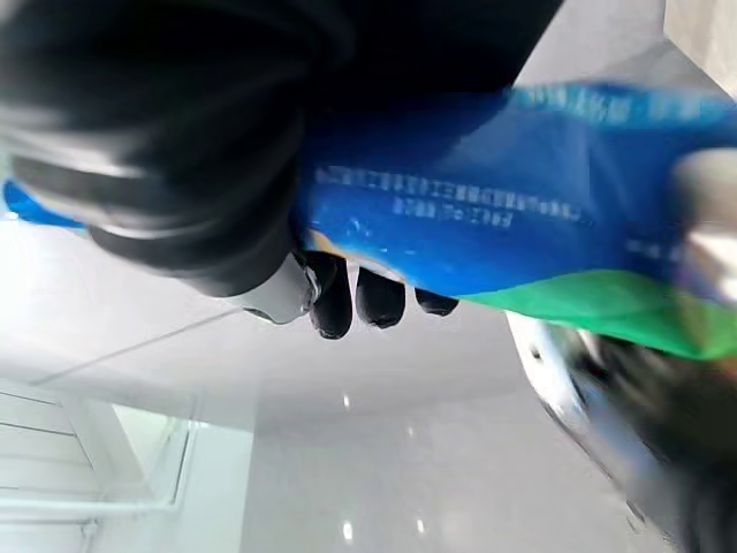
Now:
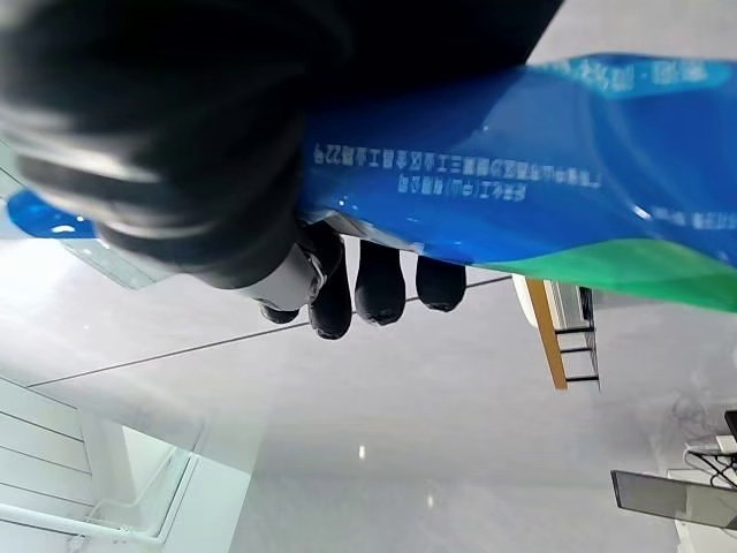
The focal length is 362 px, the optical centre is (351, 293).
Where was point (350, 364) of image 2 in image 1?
hidden
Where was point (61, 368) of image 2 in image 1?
[64, 363]
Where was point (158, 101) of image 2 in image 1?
on the gripper
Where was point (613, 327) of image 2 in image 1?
hidden
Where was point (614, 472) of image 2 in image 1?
hidden
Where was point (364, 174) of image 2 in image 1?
moved
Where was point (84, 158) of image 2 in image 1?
on the gripper
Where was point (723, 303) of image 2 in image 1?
moved
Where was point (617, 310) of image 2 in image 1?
hidden
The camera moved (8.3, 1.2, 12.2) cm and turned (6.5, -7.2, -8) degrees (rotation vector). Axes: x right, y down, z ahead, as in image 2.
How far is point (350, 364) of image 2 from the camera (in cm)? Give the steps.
Match in image 1: hidden, so can't triangulate
Estimated depth ~ 74.9 cm
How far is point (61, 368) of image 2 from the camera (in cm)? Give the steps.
Match in image 1: (64, 363)
Lens distortion: small
With the camera's turn undone = (64, 363) rotated by (-6.5, 7.2, 8) degrees = (118, 363)
Parallax in x = 118 - 61 = 57 px
Pixels from centre = 118 - 351 = -233 px
Depth = (focal length * move right - pixels from centre * move ahead) / parallax = (362 * 8.3 - (-233) * 12.2) / 57 = (3004.6 - (-2842.6)) / 57 = 5847.2 / 57 = 102.6 cm
